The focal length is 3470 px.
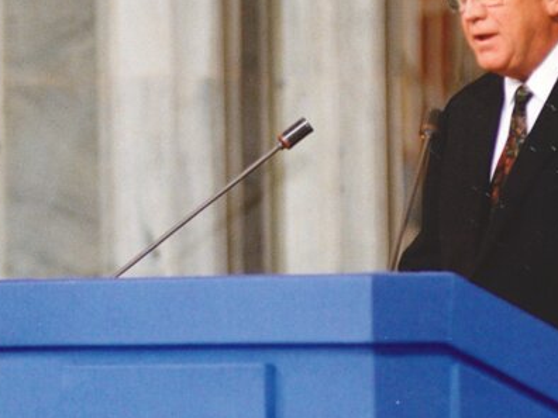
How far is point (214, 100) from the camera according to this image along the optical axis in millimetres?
8986

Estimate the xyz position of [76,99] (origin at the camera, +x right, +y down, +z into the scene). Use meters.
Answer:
(-0.53, -0.29, 9.12)

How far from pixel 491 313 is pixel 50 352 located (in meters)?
0.64

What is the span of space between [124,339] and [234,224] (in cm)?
478

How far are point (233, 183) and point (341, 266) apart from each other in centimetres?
437

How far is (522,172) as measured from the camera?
18.2 ft

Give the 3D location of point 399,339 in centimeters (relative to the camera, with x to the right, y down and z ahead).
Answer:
(14, 15, 390)

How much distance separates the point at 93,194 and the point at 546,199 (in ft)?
12.2

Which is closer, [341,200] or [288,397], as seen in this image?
[288,397]

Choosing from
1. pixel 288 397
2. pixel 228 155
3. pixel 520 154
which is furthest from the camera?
pixel 228 155

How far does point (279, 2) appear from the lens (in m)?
9.30

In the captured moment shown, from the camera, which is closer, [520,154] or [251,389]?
[251,389]

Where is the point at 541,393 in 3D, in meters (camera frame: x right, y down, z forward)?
(0.31, 0.22, 4.15)

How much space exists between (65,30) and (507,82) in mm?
3361

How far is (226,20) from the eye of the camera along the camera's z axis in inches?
356

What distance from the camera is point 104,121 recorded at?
9.07 metres

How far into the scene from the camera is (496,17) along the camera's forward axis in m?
5.80

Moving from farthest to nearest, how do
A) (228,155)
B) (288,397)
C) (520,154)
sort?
(228,155)
(520,154)
(288,397)

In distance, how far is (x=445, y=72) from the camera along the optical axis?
959 centimetres

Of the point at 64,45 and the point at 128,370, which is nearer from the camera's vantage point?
the point at 128,370

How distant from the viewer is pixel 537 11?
19.0 ft

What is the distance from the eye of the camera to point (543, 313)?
548cm

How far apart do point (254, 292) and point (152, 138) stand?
496cm
